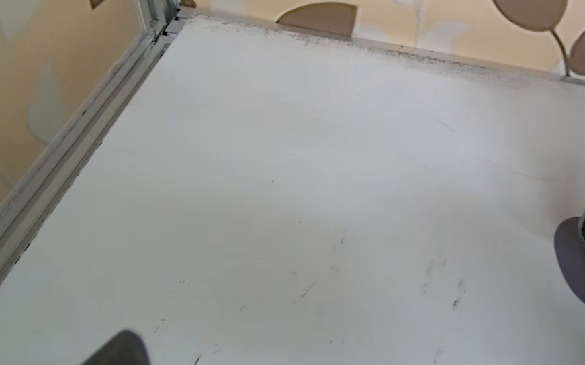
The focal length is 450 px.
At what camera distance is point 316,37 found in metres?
0.521

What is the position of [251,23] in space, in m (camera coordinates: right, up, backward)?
(-0.049, 0.185, -0.553)

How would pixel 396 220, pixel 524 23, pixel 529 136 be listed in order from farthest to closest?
1. pixel 524 23
2. pixel 529 136
3. pixel 396 220

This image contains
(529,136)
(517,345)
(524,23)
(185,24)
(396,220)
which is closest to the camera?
(517,345)

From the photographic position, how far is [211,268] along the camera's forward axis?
363 mm

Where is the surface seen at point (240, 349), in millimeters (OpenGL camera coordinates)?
(-30, -100, -330)

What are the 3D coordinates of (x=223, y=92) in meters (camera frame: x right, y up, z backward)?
(-0.067, 0.087, -0.468)

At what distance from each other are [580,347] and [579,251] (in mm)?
74

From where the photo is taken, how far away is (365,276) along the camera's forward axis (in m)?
0.353

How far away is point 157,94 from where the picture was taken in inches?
18.38

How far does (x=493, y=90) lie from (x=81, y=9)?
1.442 feet

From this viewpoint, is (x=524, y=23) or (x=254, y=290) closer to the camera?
(x=254, y=290)

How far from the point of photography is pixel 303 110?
452 millimetres

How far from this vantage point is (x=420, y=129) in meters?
0.435

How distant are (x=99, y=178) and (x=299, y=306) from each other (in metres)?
0.198

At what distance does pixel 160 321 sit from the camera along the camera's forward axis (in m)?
0.344

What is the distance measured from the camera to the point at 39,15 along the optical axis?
0.428 meters

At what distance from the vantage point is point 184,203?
0.396 meters

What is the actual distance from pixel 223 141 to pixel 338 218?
130mm

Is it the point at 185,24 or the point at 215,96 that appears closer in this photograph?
the point at 215,96

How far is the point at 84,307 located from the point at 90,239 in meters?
0.049

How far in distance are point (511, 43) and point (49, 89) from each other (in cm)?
49.6

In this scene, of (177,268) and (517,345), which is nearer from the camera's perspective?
(517,345)
